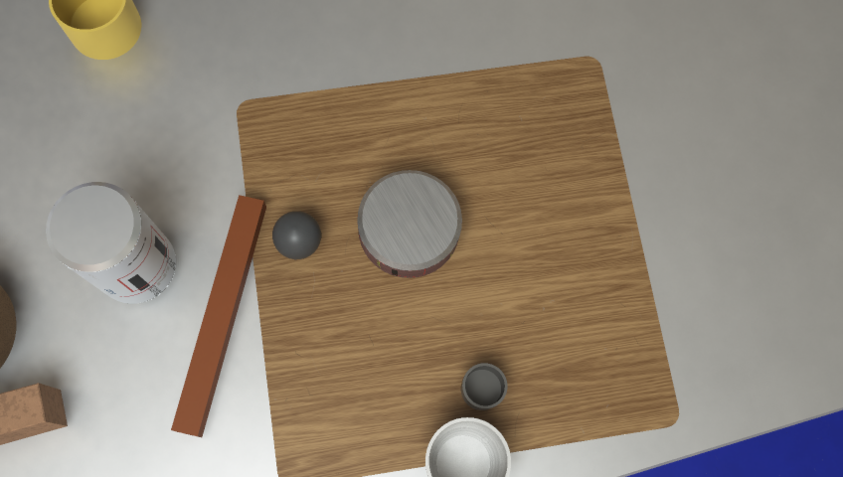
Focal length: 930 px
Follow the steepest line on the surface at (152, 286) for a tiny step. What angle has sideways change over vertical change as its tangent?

0°

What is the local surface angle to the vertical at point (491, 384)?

90°

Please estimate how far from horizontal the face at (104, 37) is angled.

90°

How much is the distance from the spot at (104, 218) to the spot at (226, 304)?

131 millimeters

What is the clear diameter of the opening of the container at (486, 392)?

31 millimeters

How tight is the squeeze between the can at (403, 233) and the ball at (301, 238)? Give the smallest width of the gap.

30 millimeters

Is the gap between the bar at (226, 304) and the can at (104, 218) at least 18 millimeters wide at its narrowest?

Yes

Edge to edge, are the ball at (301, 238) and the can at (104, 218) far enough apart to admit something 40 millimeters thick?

Yes

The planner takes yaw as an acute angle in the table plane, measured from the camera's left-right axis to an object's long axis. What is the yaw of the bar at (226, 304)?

77°

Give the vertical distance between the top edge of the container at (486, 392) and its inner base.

20 millimeters

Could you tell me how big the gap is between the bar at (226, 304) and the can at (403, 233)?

79 millimeters

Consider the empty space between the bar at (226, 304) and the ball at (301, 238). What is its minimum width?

14 millimeters

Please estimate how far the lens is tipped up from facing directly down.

15°

